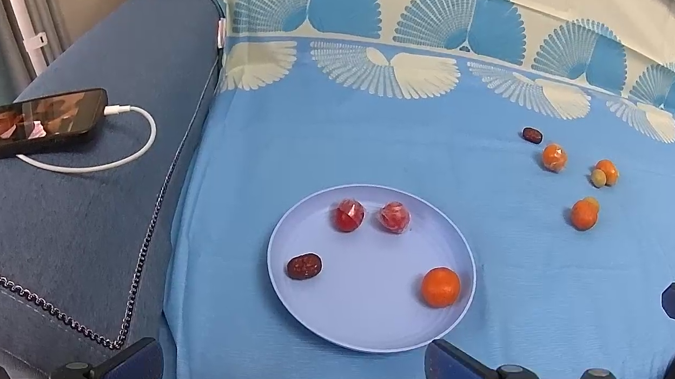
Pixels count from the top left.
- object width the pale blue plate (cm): 20
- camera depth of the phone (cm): 27
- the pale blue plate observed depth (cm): 35
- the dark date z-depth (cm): 37
